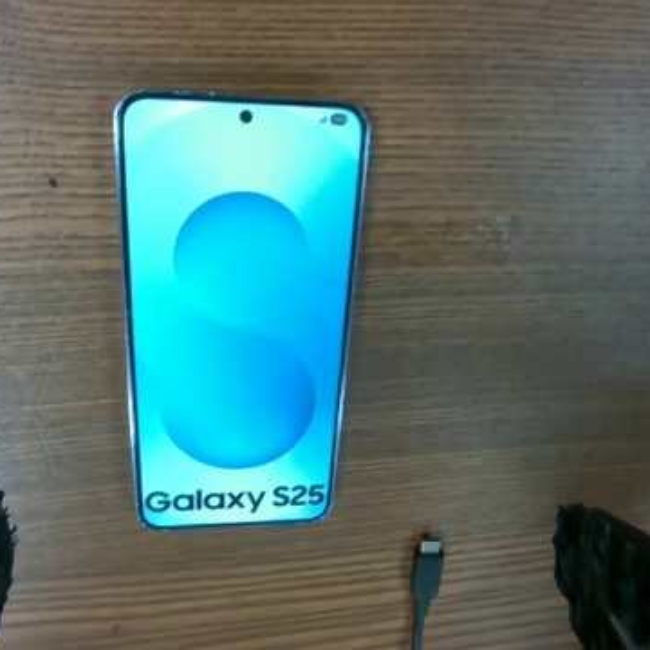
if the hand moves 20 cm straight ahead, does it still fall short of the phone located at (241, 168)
No.

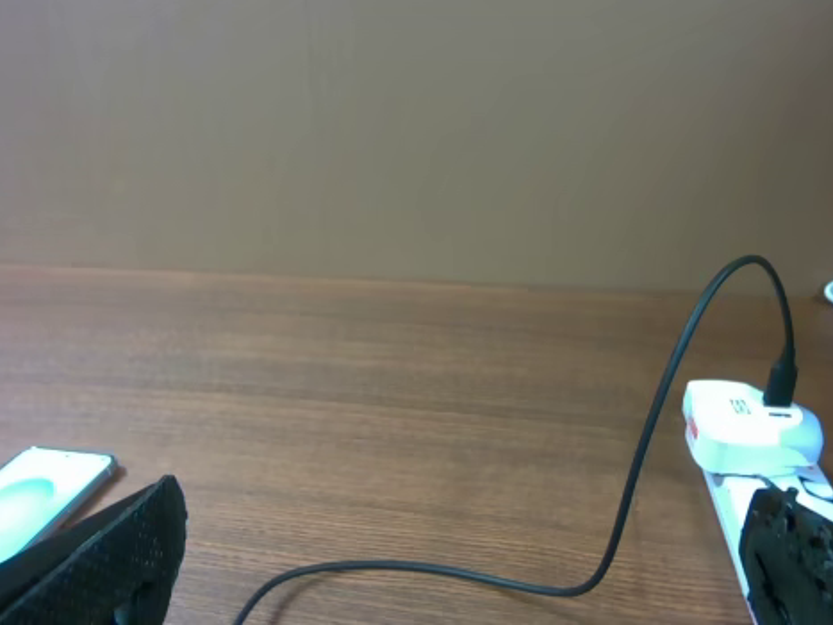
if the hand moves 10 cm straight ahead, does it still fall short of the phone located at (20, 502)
Yes.

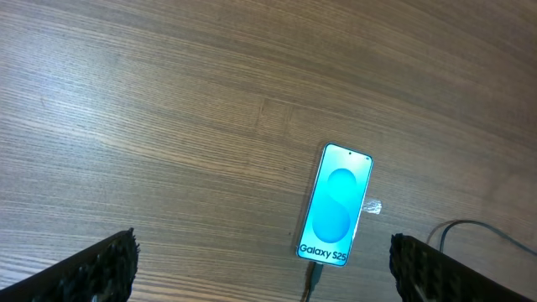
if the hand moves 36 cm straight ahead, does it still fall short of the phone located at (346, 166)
No.

